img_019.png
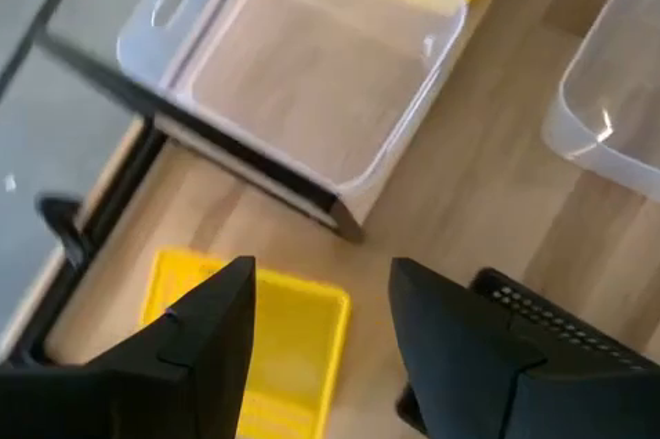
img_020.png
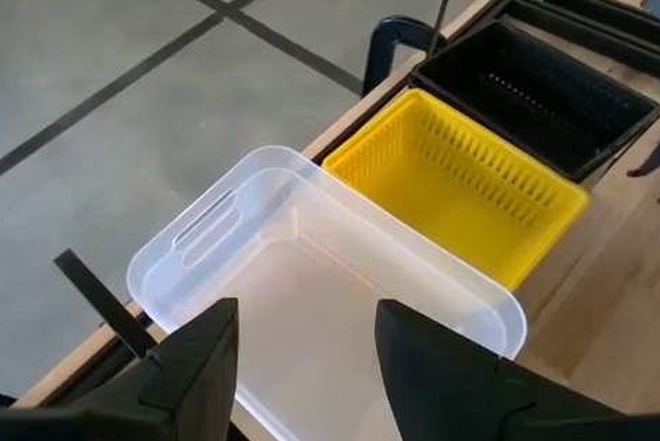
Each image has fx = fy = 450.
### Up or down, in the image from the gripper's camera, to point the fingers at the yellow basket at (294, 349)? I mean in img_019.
Down, toward the yellow basket at (294, 349).

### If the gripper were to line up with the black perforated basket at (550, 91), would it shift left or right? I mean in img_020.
My answer: right.

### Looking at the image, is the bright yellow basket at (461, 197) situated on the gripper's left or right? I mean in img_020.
The answer is right.

